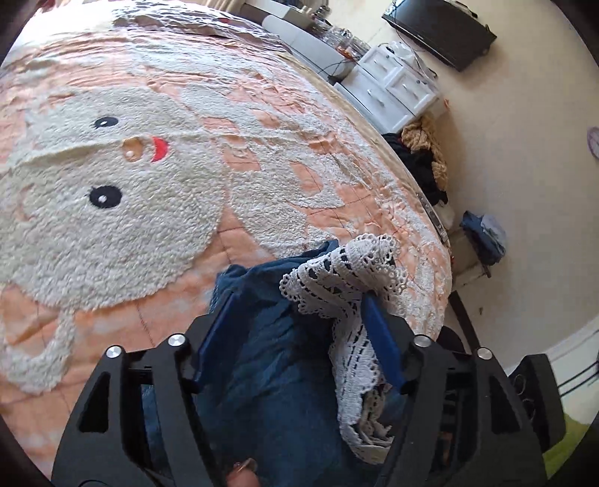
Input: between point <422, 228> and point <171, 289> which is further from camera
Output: point <422, 228>
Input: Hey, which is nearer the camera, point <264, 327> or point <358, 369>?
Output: point <358, 369>
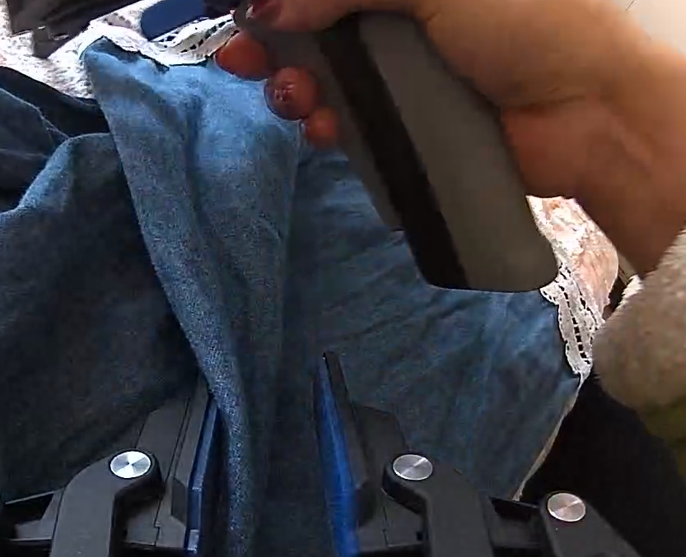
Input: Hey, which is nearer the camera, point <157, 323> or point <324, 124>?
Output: point <157, 323>
